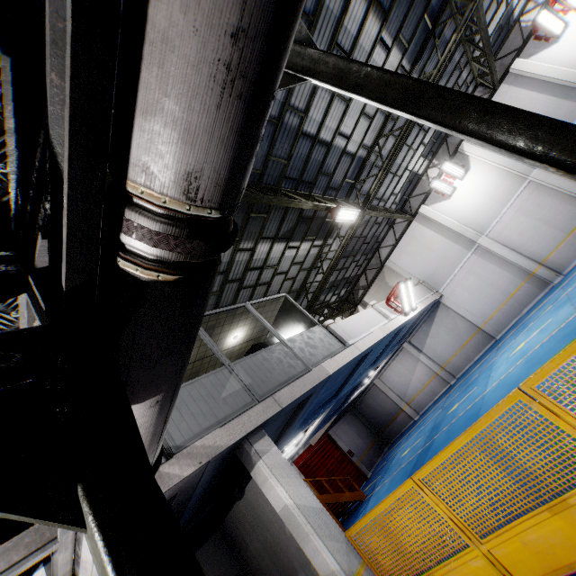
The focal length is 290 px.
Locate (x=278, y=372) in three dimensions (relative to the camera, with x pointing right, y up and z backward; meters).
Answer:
(-0.24, -2.13, -7.30)

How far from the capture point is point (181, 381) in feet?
5.64

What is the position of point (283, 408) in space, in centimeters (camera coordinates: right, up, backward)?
(-9, -269, -644)

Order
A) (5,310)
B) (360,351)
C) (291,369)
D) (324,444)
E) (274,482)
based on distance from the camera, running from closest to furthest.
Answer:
(5,310), (274,482), (291,369), (360,351), (324,444)

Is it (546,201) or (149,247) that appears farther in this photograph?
(546,201)

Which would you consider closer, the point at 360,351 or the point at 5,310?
the point at 5,310

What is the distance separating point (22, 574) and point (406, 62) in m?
15.6

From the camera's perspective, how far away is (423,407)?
66.8 feet

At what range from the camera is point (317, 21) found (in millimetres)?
7230

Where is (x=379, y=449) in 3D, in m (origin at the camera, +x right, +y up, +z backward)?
(6.91, -12.23, -21.80)

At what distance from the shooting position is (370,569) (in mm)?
4695

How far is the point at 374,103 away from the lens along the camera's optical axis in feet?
15.3

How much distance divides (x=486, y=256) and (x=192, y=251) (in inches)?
770

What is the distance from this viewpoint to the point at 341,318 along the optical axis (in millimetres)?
23406

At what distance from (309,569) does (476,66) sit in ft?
68.9

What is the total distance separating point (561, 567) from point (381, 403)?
20.7 meters

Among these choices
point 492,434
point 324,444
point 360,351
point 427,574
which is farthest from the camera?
point 324,444

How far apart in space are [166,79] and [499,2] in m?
18.9

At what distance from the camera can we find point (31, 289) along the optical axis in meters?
1.50

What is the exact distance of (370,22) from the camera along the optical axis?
8453 mm

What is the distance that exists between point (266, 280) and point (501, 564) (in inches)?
430

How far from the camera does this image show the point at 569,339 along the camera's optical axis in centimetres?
776

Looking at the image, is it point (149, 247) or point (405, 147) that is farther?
point (405, 147)
